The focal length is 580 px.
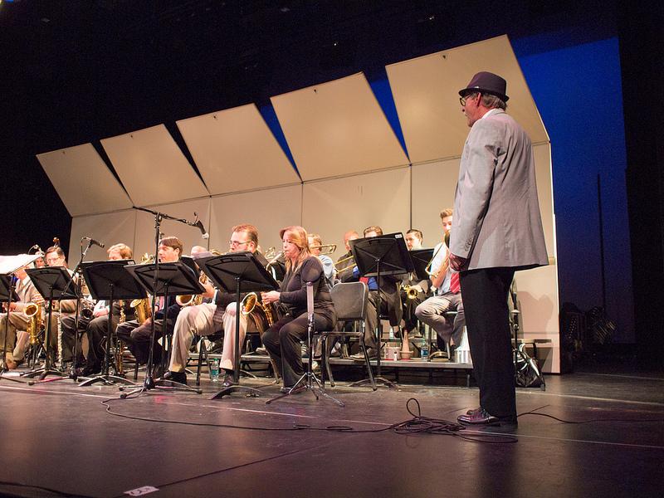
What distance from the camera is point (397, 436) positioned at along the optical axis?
104 inches

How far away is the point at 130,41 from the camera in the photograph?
10.1 meters

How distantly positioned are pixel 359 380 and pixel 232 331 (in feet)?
5.38

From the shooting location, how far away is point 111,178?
10523 millimetres

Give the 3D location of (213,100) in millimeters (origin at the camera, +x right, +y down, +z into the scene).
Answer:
(-2221, -2782, 10859)

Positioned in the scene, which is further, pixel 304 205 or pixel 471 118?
pixel 304 205

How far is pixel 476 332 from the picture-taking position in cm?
294

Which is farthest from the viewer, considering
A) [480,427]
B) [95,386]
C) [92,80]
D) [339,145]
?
[92,80]

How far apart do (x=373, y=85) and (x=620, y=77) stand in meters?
3.90

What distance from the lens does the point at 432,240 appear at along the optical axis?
7883 millimetres

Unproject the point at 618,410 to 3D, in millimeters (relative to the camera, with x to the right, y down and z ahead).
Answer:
(1826, 1028, 3682)

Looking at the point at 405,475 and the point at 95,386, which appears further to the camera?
the point at 95,386

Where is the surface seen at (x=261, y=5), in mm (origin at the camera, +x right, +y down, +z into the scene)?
(-1143, -3923, 9312)

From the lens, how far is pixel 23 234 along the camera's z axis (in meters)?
11.1

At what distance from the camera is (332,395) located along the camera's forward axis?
15.1 feet

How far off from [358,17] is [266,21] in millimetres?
1641

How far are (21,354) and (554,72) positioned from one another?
8516 millimetres

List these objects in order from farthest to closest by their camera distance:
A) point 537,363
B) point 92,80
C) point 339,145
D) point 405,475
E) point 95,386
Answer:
1. point 92,80
2. point 339,145
3. point 537,363
4. point 95,386
5. point 405,475

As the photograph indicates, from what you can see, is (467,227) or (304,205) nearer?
(467,227)

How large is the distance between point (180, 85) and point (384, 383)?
26.5 ft

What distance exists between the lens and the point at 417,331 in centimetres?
748

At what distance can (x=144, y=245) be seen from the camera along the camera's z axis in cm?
1031

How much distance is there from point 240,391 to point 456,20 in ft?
24.3
